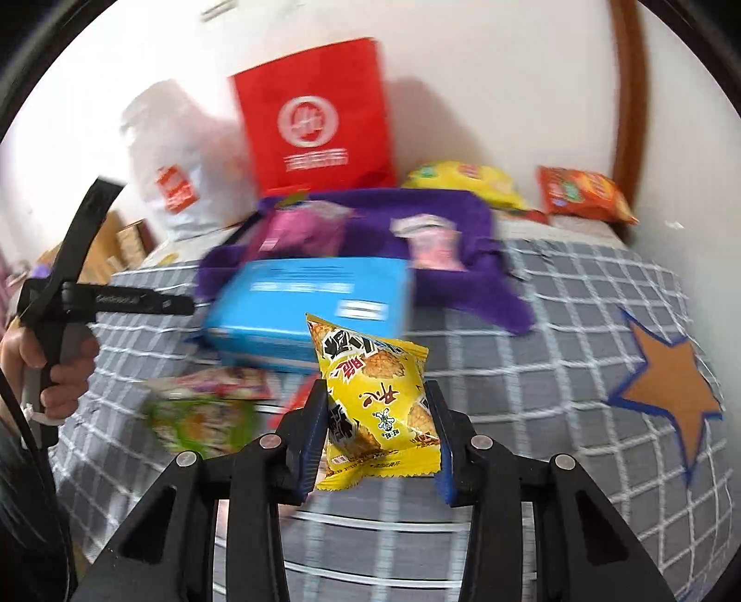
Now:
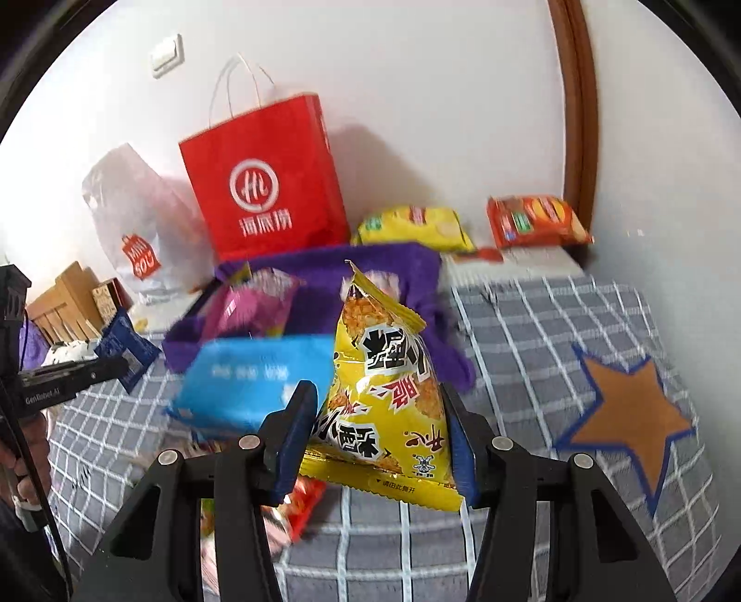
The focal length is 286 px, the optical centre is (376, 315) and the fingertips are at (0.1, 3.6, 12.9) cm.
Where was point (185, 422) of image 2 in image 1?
[214, 348]
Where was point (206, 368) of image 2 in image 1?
[247, 288]
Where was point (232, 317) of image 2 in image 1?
[281, 238]
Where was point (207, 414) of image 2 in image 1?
[242, 334]
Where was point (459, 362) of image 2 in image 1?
[516, 305]
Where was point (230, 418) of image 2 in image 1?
[270, 336]
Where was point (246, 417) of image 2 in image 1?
[290, 332]
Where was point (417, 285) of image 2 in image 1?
[471, 229]
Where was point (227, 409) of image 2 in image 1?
[267, 328]
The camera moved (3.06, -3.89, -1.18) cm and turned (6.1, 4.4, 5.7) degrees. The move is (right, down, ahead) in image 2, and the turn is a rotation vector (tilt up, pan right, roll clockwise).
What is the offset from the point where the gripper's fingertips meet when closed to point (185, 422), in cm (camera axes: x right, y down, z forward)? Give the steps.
In image 1: (214, 348)
Lens distortion: too large to triangulate
Depth by eye ≈ 20.9 cm
Right of the camera ≈ -17.8 cm
Down from the camera ≈ 10.0 cm
From the fingertips = (right, down, depth) - fingertips = (-17.8, 10.0, 20.9) - (0.1, 3.6, 12.9) = (-17.9, 6.4, 8.0) cm
Between the fingers? no
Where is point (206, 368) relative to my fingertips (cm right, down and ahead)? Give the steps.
In image 1: (247, 288)
Lens distortion: too large to triangulate
Depth by eye ≈ 22.3 cm
Right of the camera ≈ -15.4 cm
Down from the camera ≈ 4.9 cm
From the fingertips = (right, down, depth) - fingertips = (-15.4, 4.9, 22.3) - (0.1, 3.6, 12.9) = (-15.5, 1.3, 9.4) cm
Between the fingers? no
